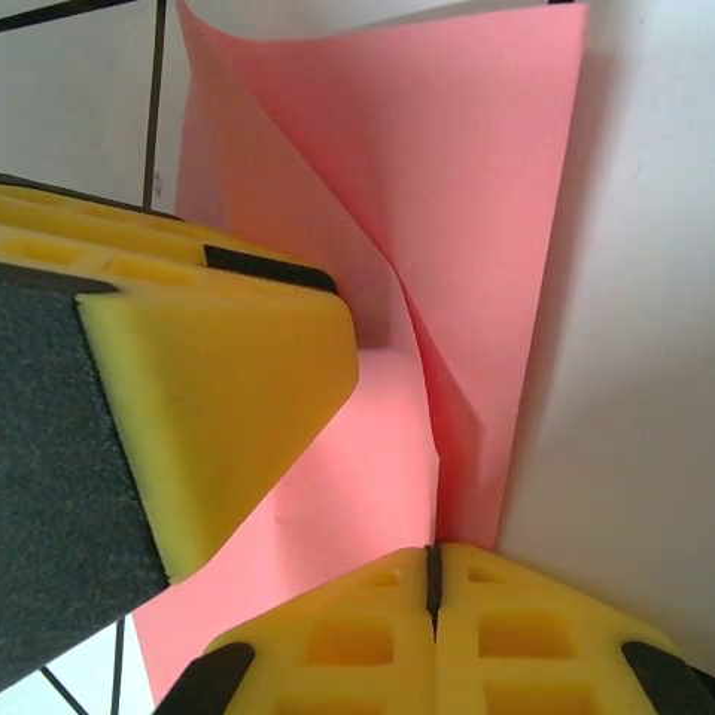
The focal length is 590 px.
### Lining up with the paper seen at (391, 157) — what's the left/right and up/down move for the gripper in m? No need to be exact.
0.01 left; 0.06 up

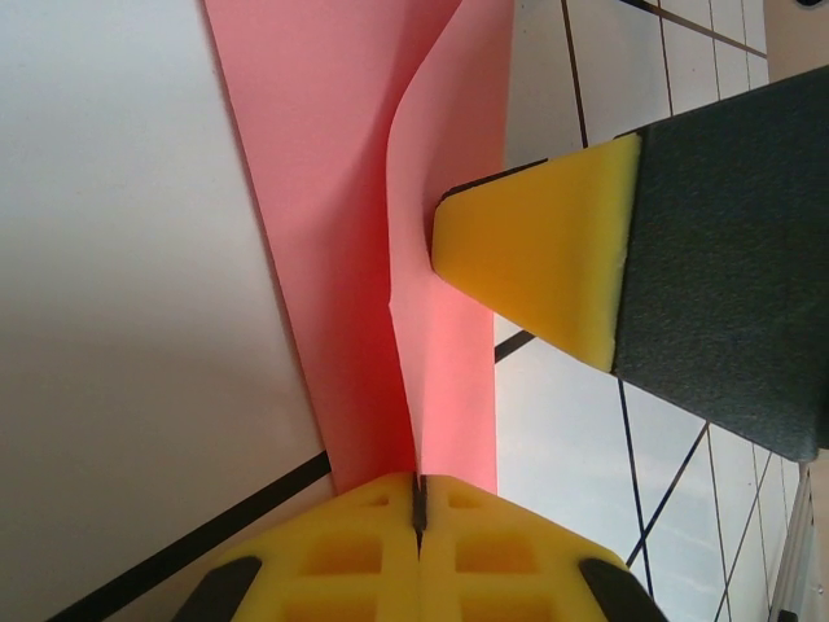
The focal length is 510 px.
### Lining up with the paper seen at (317, 71) — what's the left/right and up/down move for the gripper in m? No need to be exact.
0.02 left; 0.07 up

